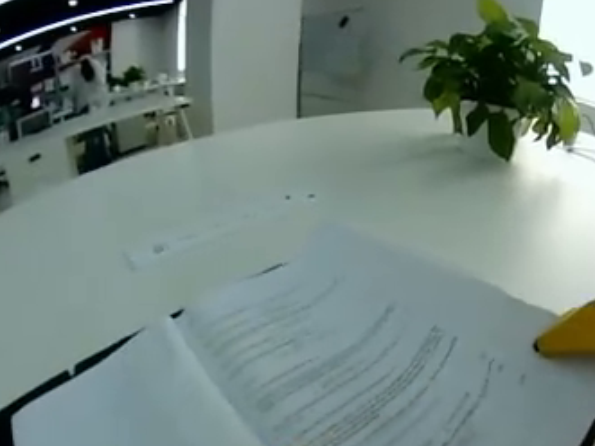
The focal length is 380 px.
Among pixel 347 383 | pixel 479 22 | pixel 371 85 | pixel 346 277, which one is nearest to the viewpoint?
pixel 347 383

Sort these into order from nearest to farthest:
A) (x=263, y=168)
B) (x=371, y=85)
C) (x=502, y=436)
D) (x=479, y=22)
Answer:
(x=502, y=436)
(x=263, y=168)
(x=479, y=22)
(x=371, y=85)

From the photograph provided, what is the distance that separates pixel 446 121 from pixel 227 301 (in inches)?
42.94

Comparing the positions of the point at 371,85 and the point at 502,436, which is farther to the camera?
the point at 371,85

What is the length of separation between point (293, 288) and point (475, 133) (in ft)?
1.882

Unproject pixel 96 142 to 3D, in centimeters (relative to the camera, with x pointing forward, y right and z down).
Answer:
(397.7, -241.7, -103.6)

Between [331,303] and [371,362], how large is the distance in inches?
2.98

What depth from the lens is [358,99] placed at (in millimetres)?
3143

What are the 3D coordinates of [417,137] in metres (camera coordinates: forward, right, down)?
(0.919, 0.292, -0.225)

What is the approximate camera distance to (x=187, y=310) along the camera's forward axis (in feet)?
1.045

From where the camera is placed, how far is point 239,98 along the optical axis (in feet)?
9.009

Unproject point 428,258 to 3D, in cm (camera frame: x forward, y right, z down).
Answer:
(38.4, 13.9, 3.6)

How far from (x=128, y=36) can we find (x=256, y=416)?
7312mm

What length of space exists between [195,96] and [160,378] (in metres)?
2.907

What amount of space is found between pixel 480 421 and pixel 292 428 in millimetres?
117

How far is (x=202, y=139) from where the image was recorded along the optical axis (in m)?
0.994

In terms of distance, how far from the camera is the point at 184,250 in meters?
0.437

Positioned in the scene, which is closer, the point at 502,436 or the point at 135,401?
the point at 502,436

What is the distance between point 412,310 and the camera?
29.3 cm

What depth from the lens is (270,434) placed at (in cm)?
20.2

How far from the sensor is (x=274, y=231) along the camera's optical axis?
0.461 m

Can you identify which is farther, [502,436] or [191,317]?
[191,317]

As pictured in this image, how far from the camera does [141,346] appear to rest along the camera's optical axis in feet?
0.936
